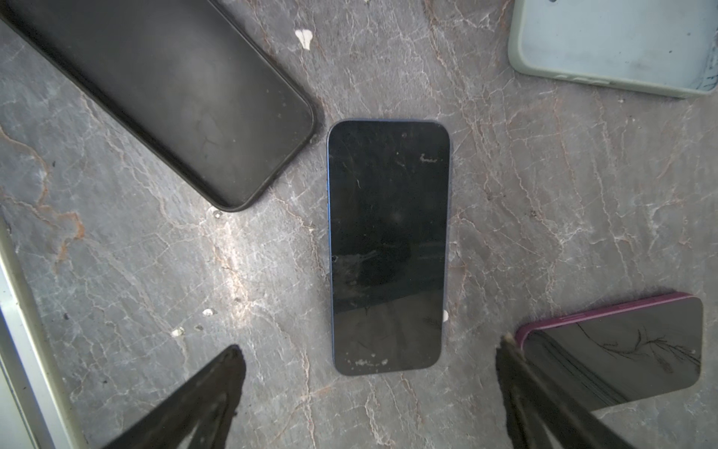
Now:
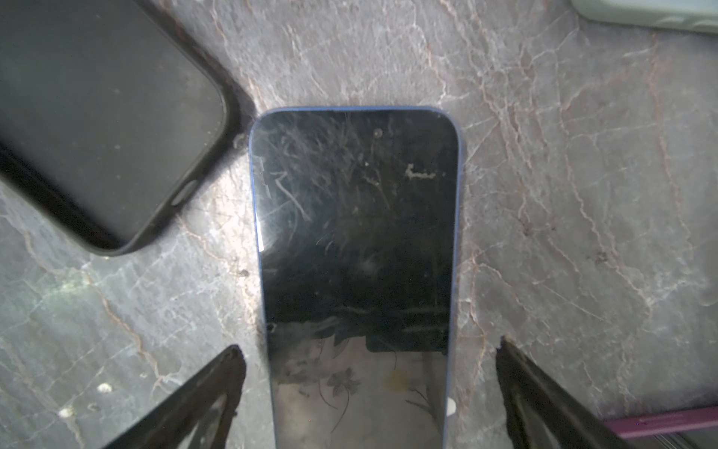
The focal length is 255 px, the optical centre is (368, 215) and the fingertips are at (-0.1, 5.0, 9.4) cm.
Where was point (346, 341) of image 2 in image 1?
[382, 266]
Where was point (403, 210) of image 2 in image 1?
[418, 182]
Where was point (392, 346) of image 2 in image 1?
[411, 269]
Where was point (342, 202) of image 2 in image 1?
[382, 177]
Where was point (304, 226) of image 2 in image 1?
[359, 191]
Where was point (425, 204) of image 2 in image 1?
[431, 178]
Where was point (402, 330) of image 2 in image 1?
[417, 258]
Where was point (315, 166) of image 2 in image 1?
[366, 154]
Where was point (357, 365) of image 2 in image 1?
[388, 284]
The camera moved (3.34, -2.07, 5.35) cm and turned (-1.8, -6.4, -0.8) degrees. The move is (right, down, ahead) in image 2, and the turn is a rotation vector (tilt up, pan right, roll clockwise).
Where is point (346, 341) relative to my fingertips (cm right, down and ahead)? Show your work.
Match in image 1: (382, 266)
Lens distortion: small
Corrected for the turn = (382, 266) rotated by (1.8, 6.4, 0.8) degrees = (410, 259)
Disparity in y = 259 − 341 = -82 px
Pixels from centre = 259 − 215 = 44 px
Depth = (focal length × move down − pixels from centre × move ahead) ÷ disparity = (255 × (-2.07) − 44 × 5.35) ÷ (-82) = (-527.85 − 235.4) ÷ (-82) = -763.25 ÷ (-82) = 9.3 cm
Right of the camera ≈ -0.8 cm
Down from the camera ≈ 4.3 cm
From the fingertips = (right, down, depth) − fingertips = (-0.8, 4.3, 9.3) − (-0.1, 5.0, 9.4) = (-0.7, -0.7, -0.1) cm
If I closed now, would that point be between the fingertips? yes
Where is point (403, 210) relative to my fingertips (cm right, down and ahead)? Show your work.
Match in image 1: (418, 182)
Lens distortion: small
Corrected for the turn = (418, 182) rotated by (1.8, 6.4, 0.8) degrees = (449, 174)
Disparity in x = 449 − 403 = 46 px
Pixels from centre = 449 − 368 = 81 px
Depth = (focal length × move right − pixels from centre × move ahead) ÷ disparity = (255 × 3.34 − 81 × 5.35) ÷ 46 = (851.7 − 433.35) ÷ 46 = 418.35 ÷ 46 = 9.1 cm
Right of the camera = (x − centre x) × depth ÷ focal length = (403 − 368) × 9.1 ÷ 255 = 1.2 cm
Down from the camera = (y − centre y) × depth ÷ focal length = (210 − 215) × 9.1 ÷ 255 = -0.2 cm
From the fingertips = (right, down, depth) − fingertips = (1.2, -0.2, 9.1) − (-0.1, 5.0, 9.4) = (1.3, -5.2, -0.3) cm
If I closed now, would that point be between the fingertips? no
